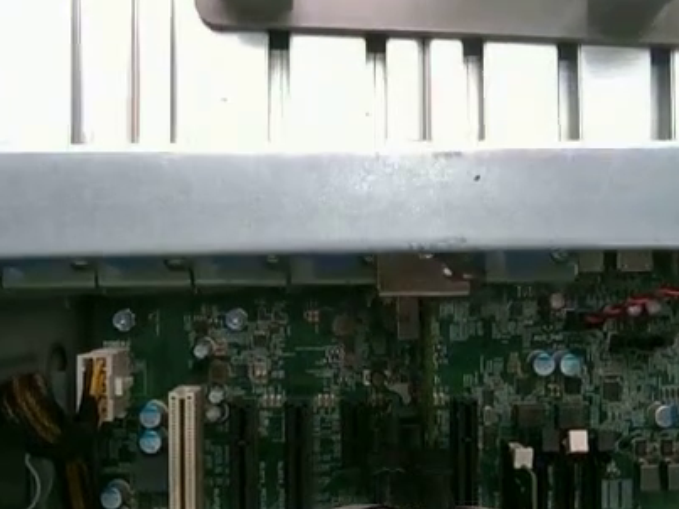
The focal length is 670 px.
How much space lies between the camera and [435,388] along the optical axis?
24.6 cm

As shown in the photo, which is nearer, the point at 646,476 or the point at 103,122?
the point at 646,476

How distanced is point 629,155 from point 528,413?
161mm

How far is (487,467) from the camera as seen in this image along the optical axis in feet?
0.800

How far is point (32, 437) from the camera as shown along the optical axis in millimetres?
182

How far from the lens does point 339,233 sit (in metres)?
0.100

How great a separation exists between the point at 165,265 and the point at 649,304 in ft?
0.582

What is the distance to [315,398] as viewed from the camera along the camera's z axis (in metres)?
0.247

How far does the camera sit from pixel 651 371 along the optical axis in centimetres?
24.5

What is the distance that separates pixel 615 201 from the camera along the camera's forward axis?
0.100 metres

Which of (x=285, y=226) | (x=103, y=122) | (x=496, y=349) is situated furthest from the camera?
(x=103, y=122)

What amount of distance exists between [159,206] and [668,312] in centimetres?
21.1

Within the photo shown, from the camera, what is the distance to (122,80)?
270mm

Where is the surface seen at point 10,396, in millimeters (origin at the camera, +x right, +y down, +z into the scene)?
(-90, 39, 184)

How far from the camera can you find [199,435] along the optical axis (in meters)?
0.241

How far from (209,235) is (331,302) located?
15.1 cm

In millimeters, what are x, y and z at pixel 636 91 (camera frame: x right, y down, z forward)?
(123, -67, 270)

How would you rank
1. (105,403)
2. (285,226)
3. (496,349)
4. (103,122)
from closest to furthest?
(285,226), (105,403), (496,349), (103,122)

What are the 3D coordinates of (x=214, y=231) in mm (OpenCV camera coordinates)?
(-19, -3, 100)

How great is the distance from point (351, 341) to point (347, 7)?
13.4cm

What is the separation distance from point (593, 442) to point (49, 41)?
0.260 metres

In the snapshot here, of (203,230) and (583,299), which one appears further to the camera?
(583,299)
